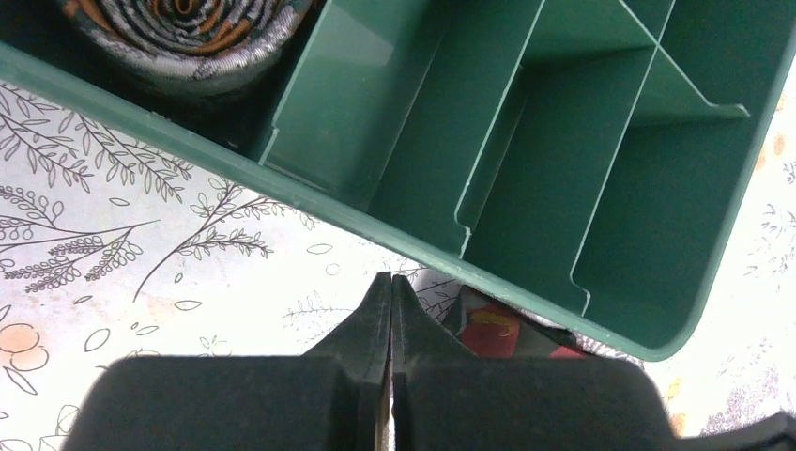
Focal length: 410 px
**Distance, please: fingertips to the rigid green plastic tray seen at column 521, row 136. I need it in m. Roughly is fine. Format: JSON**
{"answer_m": 0.11}

